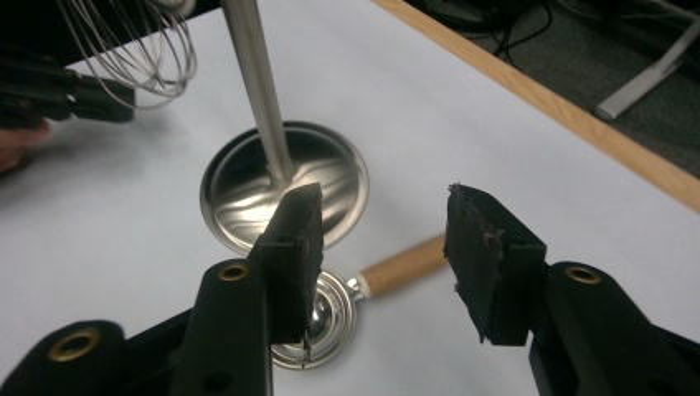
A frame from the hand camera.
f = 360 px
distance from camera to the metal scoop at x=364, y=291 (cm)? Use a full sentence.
The camera sees the metal scoop at x=364, y=291 at a depth of 25.6 cm.
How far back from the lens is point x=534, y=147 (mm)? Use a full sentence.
The distance between the lens and point x=534, y=147 is 347 mm.
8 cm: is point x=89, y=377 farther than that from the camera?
No.
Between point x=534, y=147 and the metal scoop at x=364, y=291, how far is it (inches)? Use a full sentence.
The distance separating the metal scoop at x=364, y=291 and point x=534, y=147 is roughly 8.8 in.
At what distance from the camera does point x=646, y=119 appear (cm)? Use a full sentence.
In this image, the depth of point x=646, y=119 is roughly 121.4 cm.
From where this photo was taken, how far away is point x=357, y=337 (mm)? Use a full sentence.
Along the camera's viewing axis, point x=357, y=337 is 254 mm out.
